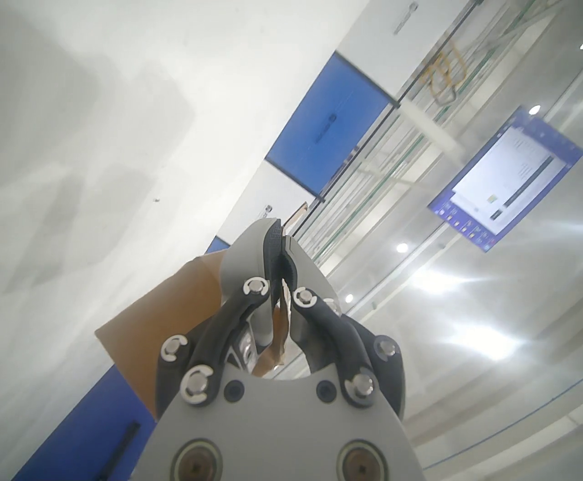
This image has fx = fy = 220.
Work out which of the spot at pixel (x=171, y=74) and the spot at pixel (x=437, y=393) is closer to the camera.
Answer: the spot at pixel (x=171, y=74)
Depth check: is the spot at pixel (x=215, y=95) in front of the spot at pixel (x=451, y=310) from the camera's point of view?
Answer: yes
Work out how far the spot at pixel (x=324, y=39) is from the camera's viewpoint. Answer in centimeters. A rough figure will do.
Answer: 35 cm
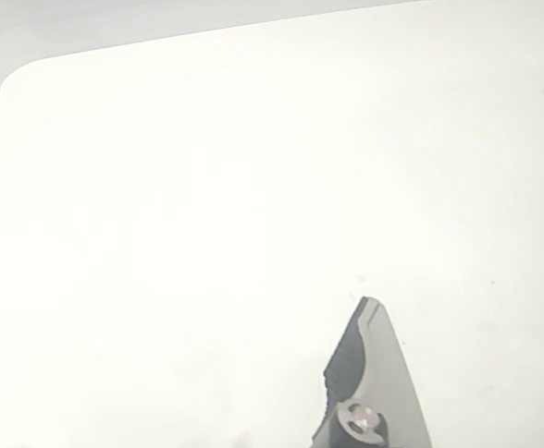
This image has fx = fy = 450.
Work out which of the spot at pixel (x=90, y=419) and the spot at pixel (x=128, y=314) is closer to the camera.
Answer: the spot at pixel (x=90, y=419)
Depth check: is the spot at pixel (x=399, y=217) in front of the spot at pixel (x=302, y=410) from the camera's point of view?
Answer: no
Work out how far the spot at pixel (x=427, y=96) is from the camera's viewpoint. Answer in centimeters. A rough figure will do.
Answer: 47 cm
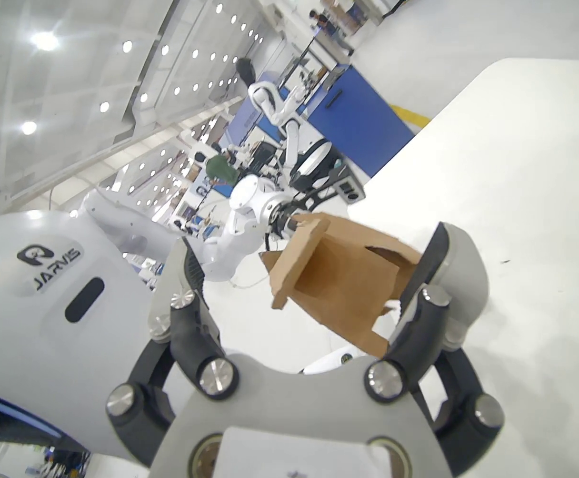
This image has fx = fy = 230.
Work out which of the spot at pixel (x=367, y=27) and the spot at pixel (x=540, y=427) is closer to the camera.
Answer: the spot at pixel (x=540, y=427)
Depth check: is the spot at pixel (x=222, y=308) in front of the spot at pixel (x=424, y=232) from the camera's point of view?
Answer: no
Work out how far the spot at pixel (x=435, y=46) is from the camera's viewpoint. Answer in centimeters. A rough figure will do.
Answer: 224 cm
